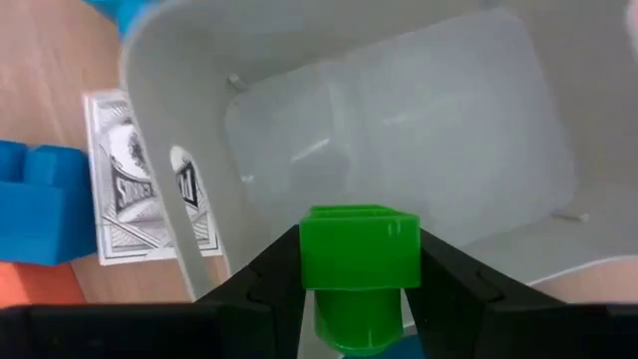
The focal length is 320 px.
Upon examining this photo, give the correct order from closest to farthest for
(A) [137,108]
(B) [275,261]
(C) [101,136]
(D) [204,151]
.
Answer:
(B) [275,261]
(A) [137,108]
(D) [204,151]
(C) [101,136]

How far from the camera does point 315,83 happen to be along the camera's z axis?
179mm

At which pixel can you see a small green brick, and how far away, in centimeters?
(360, 247), 8.5 centimeters

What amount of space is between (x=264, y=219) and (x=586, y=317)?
15.5 cm

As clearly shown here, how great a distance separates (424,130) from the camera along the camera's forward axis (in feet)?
0.583

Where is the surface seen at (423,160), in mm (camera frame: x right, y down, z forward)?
(57, -12, 178)

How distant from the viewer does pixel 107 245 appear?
0.165 meters

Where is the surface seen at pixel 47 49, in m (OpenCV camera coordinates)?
(-0.157, -0.076, 0.183)

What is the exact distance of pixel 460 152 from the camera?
0.583 ft

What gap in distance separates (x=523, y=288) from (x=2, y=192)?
21.4 centimetres

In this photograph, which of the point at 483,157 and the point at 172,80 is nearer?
the point at 172,80

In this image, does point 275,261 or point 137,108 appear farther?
point 137,108

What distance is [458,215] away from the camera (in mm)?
178

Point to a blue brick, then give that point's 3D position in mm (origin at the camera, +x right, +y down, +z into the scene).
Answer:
(41,203), at (-134, 11, 153)

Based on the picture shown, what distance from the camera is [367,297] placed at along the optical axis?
3.40 inches

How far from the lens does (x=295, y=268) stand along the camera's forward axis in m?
0.077

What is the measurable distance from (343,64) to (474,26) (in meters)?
0.075

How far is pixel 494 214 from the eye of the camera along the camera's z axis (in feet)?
0.581

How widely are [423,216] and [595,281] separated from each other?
10.4 cm

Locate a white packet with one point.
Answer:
(150, 189)
